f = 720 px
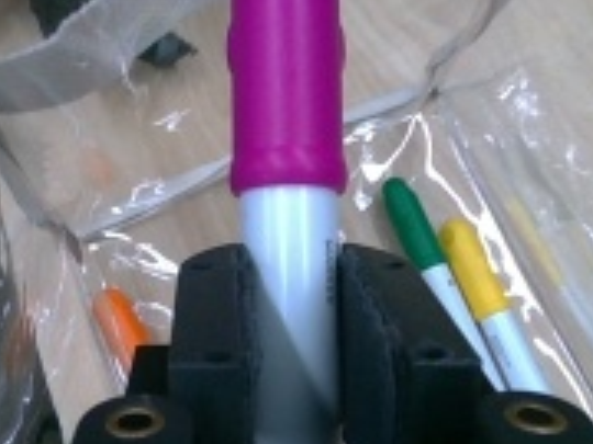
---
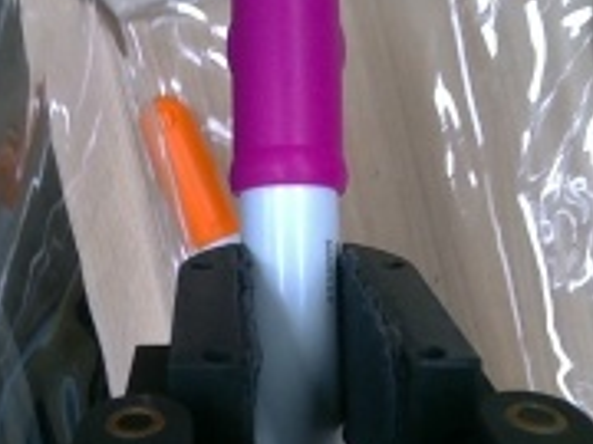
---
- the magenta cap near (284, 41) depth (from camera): 10.7 cm.
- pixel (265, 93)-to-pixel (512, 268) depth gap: 11.2 cm.
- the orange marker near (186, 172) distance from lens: 21.0 cm.
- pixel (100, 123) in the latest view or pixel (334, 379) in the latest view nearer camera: Pixel (334, 379) in the latest view.
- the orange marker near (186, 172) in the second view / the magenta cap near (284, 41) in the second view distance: 10.8 cm.
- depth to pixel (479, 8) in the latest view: 22.2 cm.
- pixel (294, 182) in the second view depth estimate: 10.3 cm.
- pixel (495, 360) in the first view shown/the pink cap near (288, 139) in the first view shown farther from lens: Pixel (495, 360) in the first view shown.
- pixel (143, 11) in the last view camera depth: 22.2 cm.
